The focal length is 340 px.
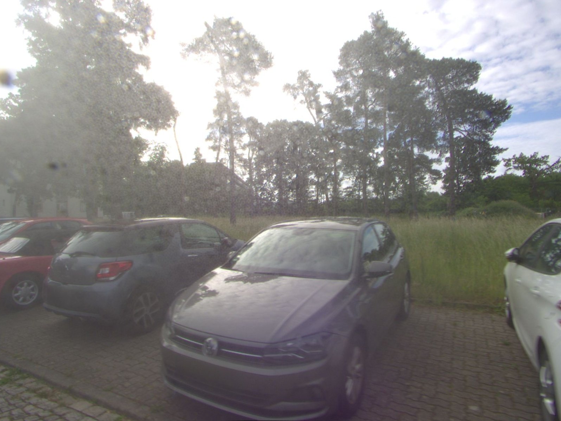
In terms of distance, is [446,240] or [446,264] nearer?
[446,264]

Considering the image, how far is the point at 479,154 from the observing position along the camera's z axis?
40.3 metres

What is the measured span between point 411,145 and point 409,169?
19.4 feet

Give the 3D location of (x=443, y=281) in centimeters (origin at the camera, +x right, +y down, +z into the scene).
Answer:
(287, 121, 620)

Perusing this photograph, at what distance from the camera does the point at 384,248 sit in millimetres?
4226

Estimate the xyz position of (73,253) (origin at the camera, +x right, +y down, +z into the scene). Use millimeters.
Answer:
(-2669, 539, 4319)

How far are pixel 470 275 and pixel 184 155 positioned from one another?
4241 centimetres

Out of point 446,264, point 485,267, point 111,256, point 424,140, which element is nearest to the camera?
point 111,256

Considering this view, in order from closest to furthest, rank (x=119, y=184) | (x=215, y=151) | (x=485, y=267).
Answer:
(x=485, y=267) → (x=119, y=184) → (x=215, y=151)

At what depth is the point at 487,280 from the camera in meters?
6.08

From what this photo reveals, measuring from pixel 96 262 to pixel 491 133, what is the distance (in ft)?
154

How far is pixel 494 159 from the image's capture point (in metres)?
41.3

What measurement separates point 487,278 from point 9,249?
8836mm

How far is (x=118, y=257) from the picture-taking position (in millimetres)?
4197

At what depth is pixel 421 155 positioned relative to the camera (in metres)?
50.0

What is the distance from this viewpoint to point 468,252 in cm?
910

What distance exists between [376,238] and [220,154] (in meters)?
55.7

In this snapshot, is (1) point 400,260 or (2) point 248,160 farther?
(2) point 248,160

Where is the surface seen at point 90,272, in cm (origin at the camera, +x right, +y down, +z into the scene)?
(-233, 73, 411)

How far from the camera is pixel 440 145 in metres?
45.1

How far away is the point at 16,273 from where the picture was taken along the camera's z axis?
548 centimetres

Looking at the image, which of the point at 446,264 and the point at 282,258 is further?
the point at 446,264

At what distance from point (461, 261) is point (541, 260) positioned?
503 centimetres
